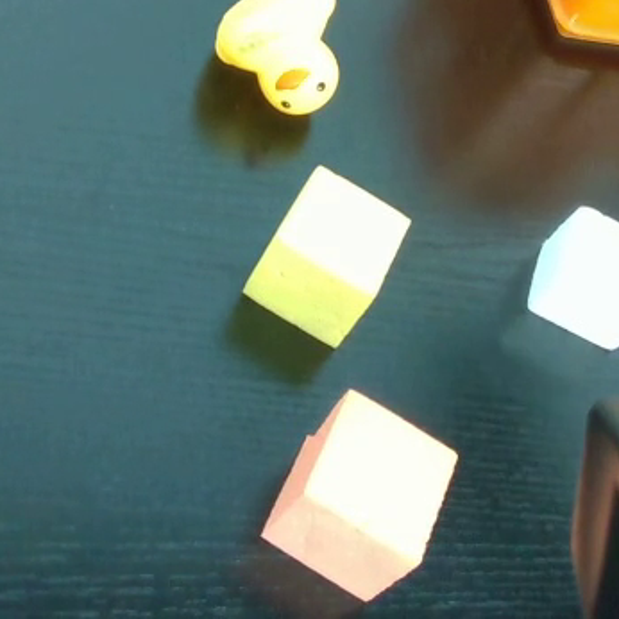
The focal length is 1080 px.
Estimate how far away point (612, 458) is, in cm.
10.0
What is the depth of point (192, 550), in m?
0.309
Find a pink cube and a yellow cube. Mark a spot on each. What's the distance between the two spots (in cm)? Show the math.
Pink cube: at (367, 483), depth ≈ 29.0 cm
Yellow cube: at (319, 274), depth ≈ 33.7 cm
Gap across the image ≈ 5.4 cm
Depth gap = 33.7 - 29.0 = 4.7 cm
Total distance = √(gap across the image² + depth gap²) = √(5.4² + 4.7²) = 7.2 cm
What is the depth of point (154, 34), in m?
0.421
